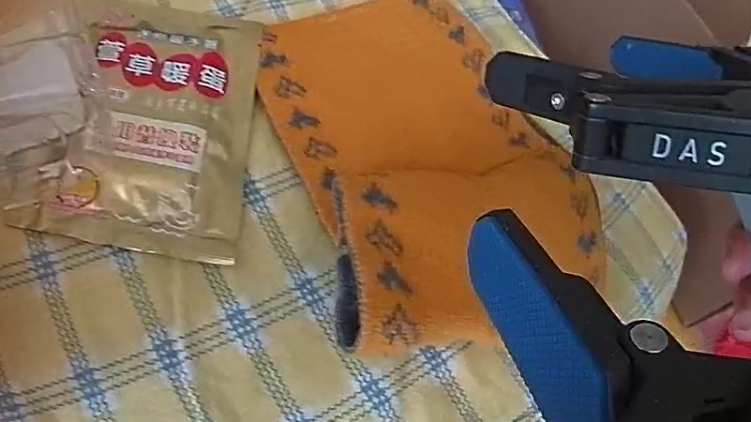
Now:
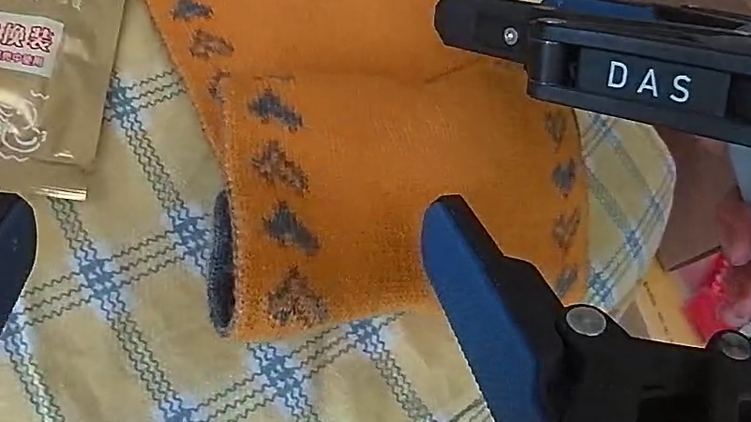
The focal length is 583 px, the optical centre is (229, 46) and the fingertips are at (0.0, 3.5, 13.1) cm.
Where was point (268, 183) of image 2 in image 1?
[377, 249]
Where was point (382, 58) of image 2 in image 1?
[451, 158]
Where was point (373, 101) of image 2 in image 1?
[446, 190]
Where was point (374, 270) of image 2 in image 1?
[450, 307]
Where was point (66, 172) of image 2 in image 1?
[217, 244]
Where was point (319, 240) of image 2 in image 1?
[412, 287]
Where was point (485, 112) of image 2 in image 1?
[525, 195]
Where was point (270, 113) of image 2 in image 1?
[376, 200]
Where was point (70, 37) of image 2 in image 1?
[212, 141]
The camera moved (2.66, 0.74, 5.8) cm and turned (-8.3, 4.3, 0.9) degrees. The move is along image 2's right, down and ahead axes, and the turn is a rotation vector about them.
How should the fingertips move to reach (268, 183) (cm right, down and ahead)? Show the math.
Match in image 1: (377, 249)
Lens distortion: too large to triangulate
Estimated depth: about 13.0 cm
Right of the camera = (x - centre x) * depth / focal length = (268 - 229) * 13.0 / 583 = 0.9 cm
Down from the camera = (y - centre y) * depth / focal length = (183 - 46) * 13.0 / 583 = 3.1 cm
From the fingertips = (right, down, depth) - fingertips = (0.9, 3.1, 13.0) - (0.0, 3.5, 13.1) = (0.9, -0.4, -0.1) cm
Would closing now pinch that exact spot? yes
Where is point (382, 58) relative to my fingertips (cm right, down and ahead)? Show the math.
Match in image 1: (451, 158)
Lens distortion: too large to triangulate
Estimated depth: about 19.8 cm
Right of the camera = (x - centre x) * depth / focal length = (382 - 229) * 19.8 / 583 = 5.2 cm
Down from the camera = (y - centre y) * depth / focal length = (58 - 46) * 19.8 / 583 = 0.4 cm
From the fingertips = (right, down, depth) - fingertips = (5.2, 0.4, 19.8) - (0.0, 3.5, 13.1) = (5.2, -3.1, 6.7) cm
Would closing now pinch that exact spot? no
